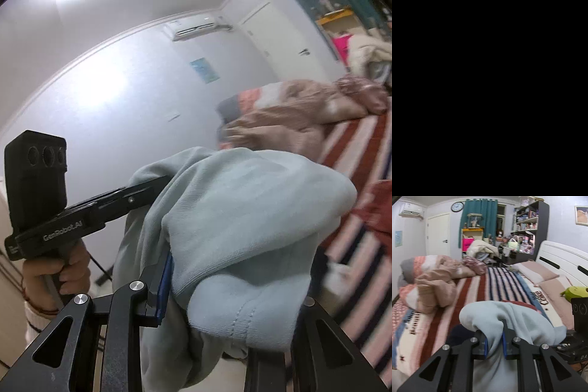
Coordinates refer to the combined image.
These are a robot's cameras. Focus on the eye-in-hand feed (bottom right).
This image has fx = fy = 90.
the pale blue garment at (510,316) depth value: 11.6 cm
depth excess of point (534,297) over point (550,317): 22.2 cm
the striped bed at (471,292) distance to camera: 80.3 cm
point (439,272) distance from viewpoint: 58.5 cm
camera range to point (515,267): 133.8 cm
point-to-point distance the striped bed at (471,292)–point (439,272): 33.7 cm
